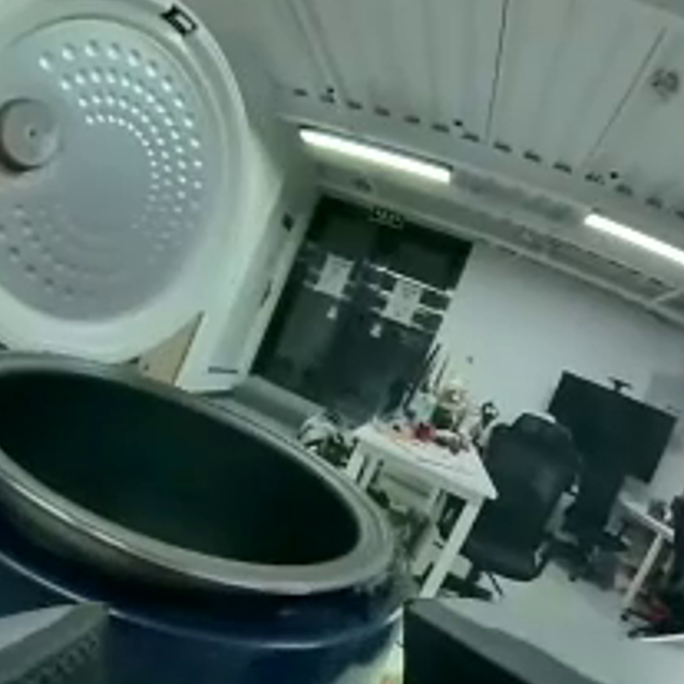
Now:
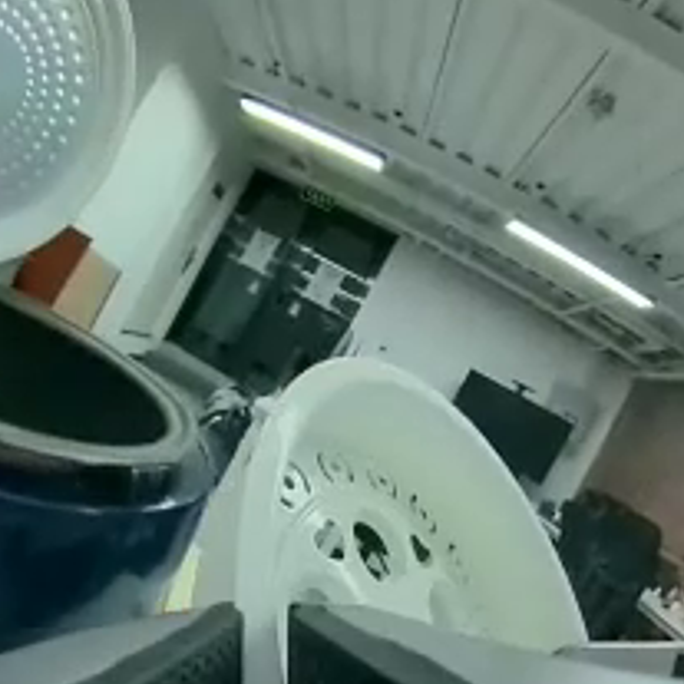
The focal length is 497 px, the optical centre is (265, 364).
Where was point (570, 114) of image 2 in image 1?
[634, 98]
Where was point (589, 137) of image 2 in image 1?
[658, 119]
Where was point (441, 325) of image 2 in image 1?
[528, 329]
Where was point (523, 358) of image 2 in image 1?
[617, 353]
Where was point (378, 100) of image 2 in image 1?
[436, 112]
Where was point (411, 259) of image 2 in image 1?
[489, 265]
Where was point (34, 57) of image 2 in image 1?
[156, 149]
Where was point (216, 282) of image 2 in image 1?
[294, 311]
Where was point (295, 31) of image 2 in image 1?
[345, 56]
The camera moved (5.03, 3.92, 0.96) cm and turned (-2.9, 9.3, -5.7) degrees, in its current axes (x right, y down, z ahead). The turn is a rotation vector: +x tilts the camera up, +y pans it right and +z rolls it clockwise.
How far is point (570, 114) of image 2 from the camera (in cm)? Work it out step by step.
In image 1: (634, 98)
Lens distortion: too large to triangulate
Depth ≈ 231.8 cm
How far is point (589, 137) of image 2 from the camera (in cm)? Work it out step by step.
In image 1: (658, 119)
Lens distortion: too large to triangulate
Depth ≈ 239.4 cm
